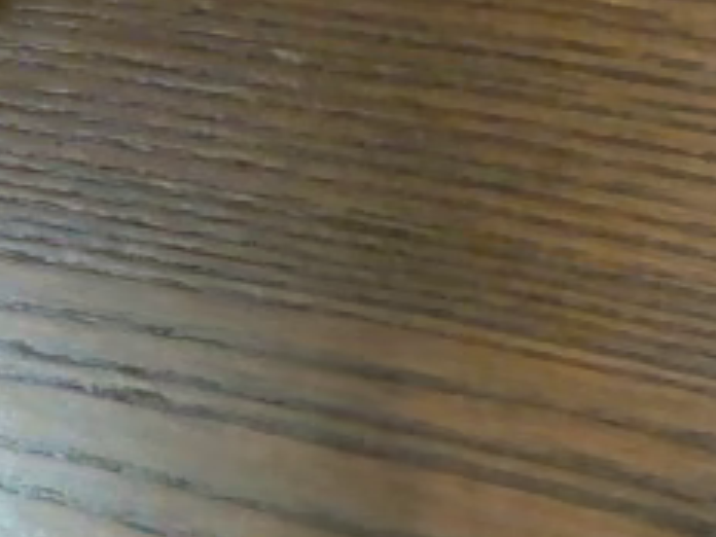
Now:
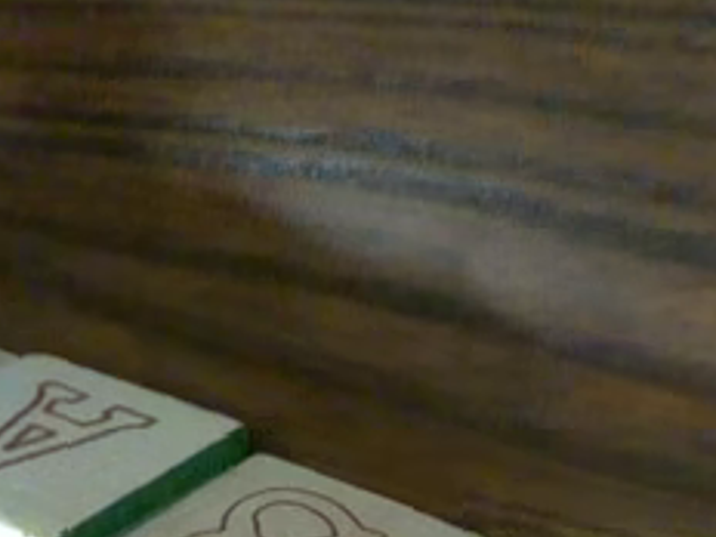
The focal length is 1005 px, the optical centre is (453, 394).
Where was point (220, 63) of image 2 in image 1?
[422, 368]
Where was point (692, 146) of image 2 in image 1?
out of view
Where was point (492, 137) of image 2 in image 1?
[693, 471]
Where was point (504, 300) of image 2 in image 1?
out of view
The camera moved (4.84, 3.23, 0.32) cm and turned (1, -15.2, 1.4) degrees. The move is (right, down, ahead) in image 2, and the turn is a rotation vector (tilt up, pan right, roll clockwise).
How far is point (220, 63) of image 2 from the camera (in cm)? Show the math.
Same point in image 1: (422, 368)
Lens distortion: small
With the camera's turn undone = (422, 368) rotated by (-1, 15.2, -1.4) degrees = (693, 383)
Shift in x = 693 - 220 = 473 px
Pixels from centre = 693 - 453 = 240 px
Depth = (focal length * move right - pixels from centre * move ahead) / shift = (1005 * 4.84 - 240 * 0.32) / 473 = (4864.2 - 76.8) / 473 = 4787.4 / 473 = 10.1 cm
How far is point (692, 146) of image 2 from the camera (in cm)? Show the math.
Same point in image 1: out of view, so can't triangulate
Depth ≈ 8.4 cm
